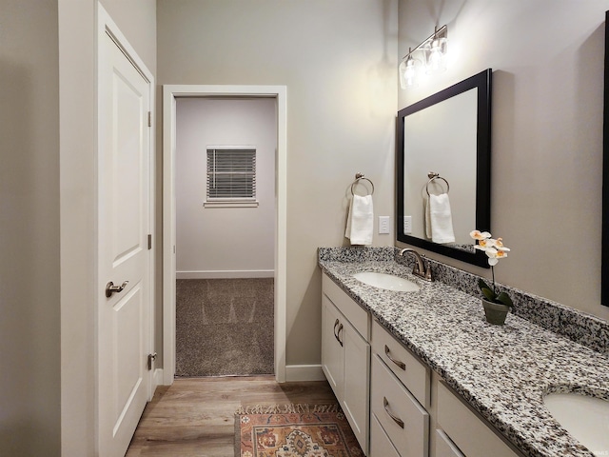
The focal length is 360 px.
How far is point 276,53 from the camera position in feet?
8.02

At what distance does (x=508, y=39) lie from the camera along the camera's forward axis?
147cm

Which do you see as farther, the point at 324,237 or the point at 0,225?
the point at 324,237

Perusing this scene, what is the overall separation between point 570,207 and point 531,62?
22.8 inches

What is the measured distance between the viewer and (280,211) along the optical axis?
97.2 inches

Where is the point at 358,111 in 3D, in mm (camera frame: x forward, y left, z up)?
(2504, -373, 809)

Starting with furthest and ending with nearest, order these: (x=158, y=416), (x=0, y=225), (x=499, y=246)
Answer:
(x=158, y=416)
(x=499, y=246)
(x=0, y=225)

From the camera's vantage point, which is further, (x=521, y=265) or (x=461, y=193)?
(x=461, y=193)

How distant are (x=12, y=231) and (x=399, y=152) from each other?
2.14 metres

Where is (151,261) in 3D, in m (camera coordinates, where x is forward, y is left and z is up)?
(2.30, 0.97, -0.21)

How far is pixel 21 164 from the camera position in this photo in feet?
3.52

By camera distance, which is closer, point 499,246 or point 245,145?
point 499,246

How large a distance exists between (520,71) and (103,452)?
2.28 metres

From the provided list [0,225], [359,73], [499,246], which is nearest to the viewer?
[0,225]

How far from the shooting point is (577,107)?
1.18m

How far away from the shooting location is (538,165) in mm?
1342

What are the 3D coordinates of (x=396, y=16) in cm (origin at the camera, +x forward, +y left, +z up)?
(249, -63, 146)

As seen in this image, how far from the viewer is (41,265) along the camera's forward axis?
1096 millimetres

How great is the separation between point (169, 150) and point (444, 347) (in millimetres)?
2057

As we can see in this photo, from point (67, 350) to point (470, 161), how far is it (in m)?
1.81

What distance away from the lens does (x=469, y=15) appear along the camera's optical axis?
1.72 m

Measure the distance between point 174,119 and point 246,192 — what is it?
3036mm

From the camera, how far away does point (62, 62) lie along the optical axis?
1.12m
